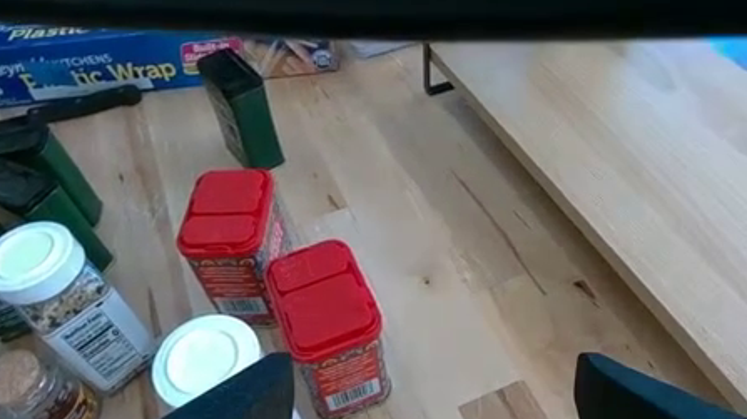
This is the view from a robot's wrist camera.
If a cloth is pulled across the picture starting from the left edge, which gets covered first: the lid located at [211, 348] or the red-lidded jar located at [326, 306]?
the lid
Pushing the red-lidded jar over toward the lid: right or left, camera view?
left
